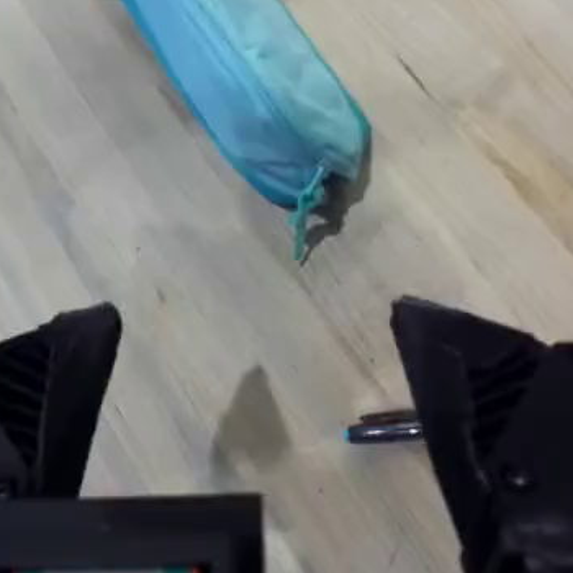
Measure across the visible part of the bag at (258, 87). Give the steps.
Real size ≈ 7.5 cm
Endpoints: (204, 126), (313, 49)
Size in pixels = √((313 - 204)² + (126 - 49)²) = 133 px
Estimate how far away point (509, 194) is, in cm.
34.8
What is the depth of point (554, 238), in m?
0.34
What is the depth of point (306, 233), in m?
0.37
